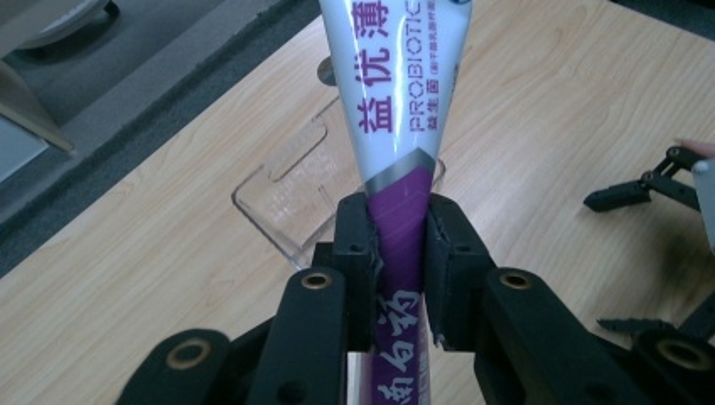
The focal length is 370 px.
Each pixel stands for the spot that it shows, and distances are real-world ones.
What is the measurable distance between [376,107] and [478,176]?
0.272 m

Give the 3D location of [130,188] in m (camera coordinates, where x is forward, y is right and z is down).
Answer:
(0.391, -0.244, -0.016)

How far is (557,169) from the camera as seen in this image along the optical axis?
32.4 cm

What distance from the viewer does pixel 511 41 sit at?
1.286ft

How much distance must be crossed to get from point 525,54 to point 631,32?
107mm

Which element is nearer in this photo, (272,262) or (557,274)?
(557,274)

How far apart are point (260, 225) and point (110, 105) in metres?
1.398

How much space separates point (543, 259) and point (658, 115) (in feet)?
0.584

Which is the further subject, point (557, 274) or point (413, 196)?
point (557, 274)

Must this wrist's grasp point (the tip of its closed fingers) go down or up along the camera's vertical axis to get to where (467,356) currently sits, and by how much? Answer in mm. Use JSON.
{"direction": "down", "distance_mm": 109}

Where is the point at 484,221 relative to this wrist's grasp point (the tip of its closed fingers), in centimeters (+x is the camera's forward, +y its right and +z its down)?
(20.2, 10.0, 0.9)

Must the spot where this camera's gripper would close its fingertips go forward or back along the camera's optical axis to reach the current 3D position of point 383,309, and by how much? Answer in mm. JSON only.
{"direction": "back", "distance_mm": 22}

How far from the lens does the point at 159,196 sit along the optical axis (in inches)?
14.98

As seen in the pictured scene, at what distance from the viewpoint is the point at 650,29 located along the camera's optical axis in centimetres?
37.0

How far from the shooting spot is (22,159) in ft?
3.803

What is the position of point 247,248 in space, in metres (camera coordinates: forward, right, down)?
(0.341, -0.103, 0.043)

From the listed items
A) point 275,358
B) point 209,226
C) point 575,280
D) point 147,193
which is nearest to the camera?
point 275,358

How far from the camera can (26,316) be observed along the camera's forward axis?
35.0 cm

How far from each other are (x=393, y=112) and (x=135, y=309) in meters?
0.351

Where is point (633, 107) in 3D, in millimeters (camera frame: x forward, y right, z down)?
(337, 256, -89)

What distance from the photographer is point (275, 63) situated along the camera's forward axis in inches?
17.09

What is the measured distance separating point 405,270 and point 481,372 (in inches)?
1.09

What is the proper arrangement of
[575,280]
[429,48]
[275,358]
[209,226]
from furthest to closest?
[209,226], [575,280], [429,48], [275,358]

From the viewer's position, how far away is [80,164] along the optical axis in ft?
3.943

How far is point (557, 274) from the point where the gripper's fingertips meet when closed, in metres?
0.235

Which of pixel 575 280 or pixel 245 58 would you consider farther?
pixel 245 58

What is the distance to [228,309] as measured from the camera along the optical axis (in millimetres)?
322
